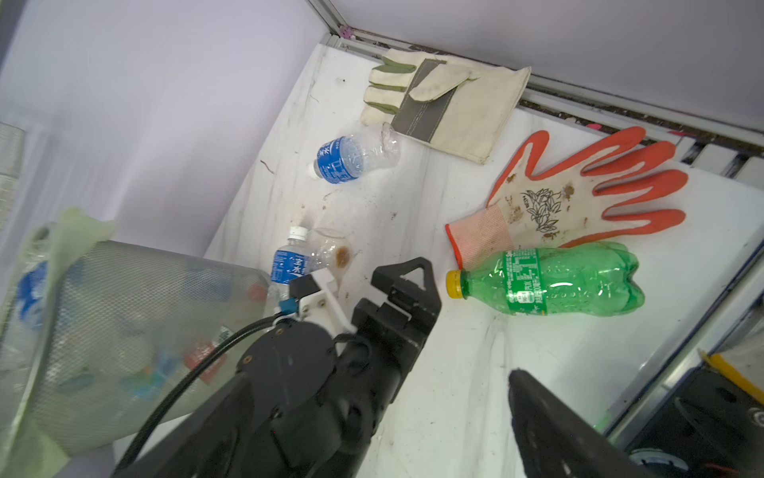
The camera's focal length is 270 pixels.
- Fingertips: closer than 20 cm to the orange-palmed glove at (579, 198)? Return a boolean.
- false
- How far should you strafe to line up with the green bottle at (570, 281)?
- I'd say 16.8 cm to the right.
- Forward gap along the tool axis between gripper tips and the green bottle at (570, 281)?
- 12.5 cm in the pointing direction.
